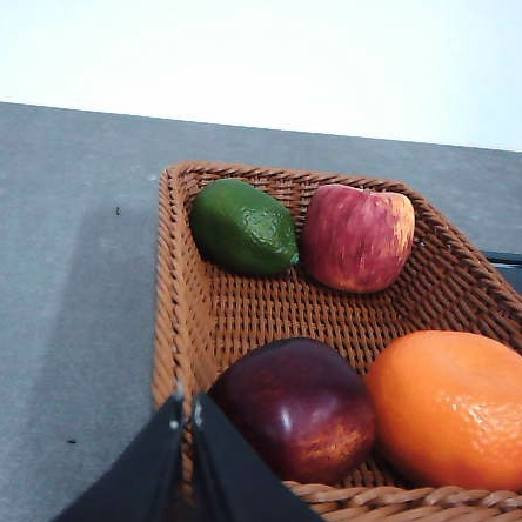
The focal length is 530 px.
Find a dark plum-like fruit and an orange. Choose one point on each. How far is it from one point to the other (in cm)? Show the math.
Dark plum-like fruit: at (301, 407), depth ≈ 19.8 cm
Orange: at (460, 407), depth ≈ 20.8 cm
Gap in the image plane ≈ 6.3 cm
Depth gap = 20.8 − 19.8 = 1.0 cm
Total distance = √(gap in the image plane² + depth gap²) = √(6.3² + 1.0²) = 6.4 cm
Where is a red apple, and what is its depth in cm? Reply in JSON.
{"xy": [356, 235], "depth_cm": 33.2}
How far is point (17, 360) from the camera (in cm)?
29.9
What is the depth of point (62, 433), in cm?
26.0
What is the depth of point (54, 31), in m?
0.630
